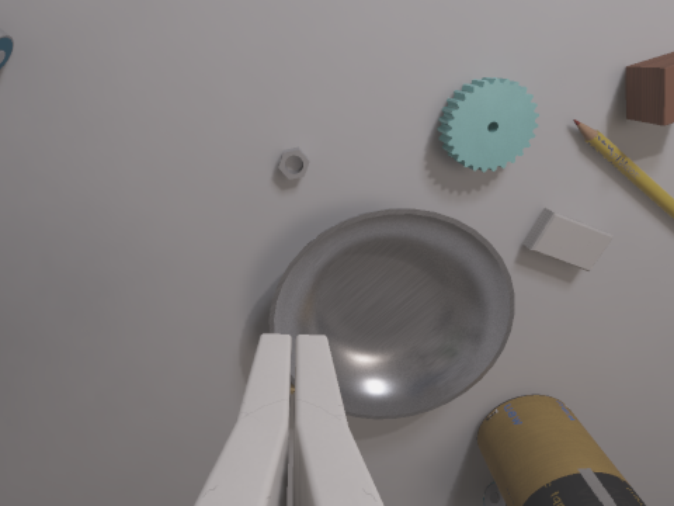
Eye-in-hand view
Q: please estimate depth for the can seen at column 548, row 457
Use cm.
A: approximately 30.5 centimeters
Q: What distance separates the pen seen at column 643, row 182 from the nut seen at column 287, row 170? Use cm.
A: approximately 21.2 centimeters
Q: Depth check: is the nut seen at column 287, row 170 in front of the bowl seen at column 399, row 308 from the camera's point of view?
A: yes
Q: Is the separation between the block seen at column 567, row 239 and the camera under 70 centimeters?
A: yes
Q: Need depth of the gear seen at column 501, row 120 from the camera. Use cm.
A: approximately 25.5 centimeters
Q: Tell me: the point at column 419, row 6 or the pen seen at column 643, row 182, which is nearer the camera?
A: the point at column 419, row 6
